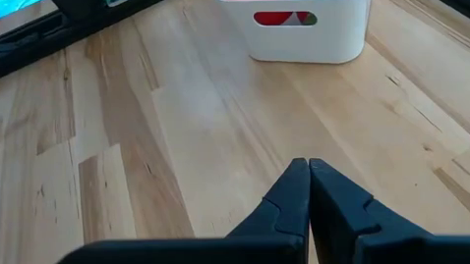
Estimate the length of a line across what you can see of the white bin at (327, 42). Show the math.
Physical size ≈ 12.3 cm
Edge pixels: (233, 20), (369, 0)
Apparent size = √((369 - 233)² + (20 - 0)²) = 137 px
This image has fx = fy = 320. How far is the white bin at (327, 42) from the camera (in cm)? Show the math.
Depth = focal length · physical size / apparent size = 320 · 12.3 / 137 = 28.7 cm
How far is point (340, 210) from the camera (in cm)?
6.9
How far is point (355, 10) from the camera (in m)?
0.27
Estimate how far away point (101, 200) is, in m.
0.28
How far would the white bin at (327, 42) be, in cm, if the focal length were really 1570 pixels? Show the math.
Depth = focal length · physical size / apparent size = 1570 · 12.3 / 137 = 141.0 cm
